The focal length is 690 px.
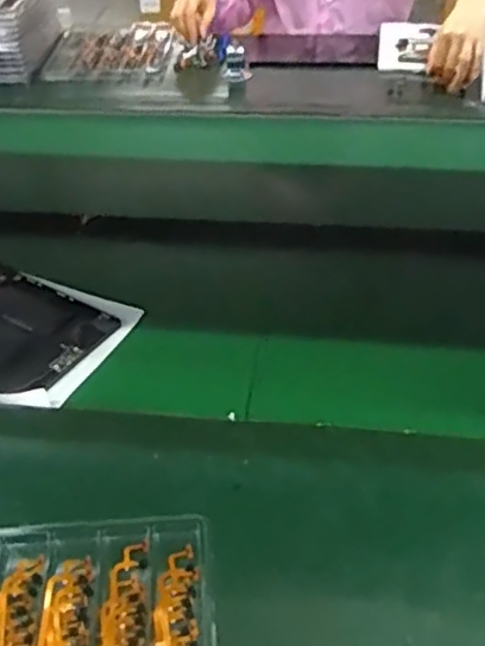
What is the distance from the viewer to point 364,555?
0.55m

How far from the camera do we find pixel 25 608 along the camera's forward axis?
0.53 m

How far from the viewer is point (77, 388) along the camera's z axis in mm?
709

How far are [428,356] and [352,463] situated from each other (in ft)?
0.55

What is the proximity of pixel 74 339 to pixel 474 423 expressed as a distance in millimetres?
431

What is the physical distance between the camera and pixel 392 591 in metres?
0.53

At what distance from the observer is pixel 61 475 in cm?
61.9

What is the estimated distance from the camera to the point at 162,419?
26.15 inches

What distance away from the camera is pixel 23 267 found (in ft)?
2.90

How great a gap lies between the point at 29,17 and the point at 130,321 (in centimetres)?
85.7

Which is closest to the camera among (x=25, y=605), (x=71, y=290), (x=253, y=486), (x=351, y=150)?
(x=25, y=605)

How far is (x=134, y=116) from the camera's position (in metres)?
1.22

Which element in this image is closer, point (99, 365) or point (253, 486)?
point (253, 486)

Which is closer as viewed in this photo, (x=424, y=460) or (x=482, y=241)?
(x=424, y=460)

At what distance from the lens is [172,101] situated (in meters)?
1.23

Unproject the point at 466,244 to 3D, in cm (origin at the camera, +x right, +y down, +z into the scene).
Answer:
(27.5, -9.4, 86.9)

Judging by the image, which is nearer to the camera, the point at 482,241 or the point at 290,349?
the point at 290,349

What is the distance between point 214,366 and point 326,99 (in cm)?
68.8

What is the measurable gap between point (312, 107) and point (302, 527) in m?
0.85

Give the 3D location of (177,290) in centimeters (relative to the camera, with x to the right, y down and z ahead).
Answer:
(-7.7, -3.7, 83.3)

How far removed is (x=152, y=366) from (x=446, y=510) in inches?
13.08

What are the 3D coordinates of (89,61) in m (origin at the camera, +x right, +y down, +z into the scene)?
(-0.287, -0.486, 1.370)

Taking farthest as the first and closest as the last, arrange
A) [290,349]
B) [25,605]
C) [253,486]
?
1. [290,349]
2. [253,486]
3. [25,605]
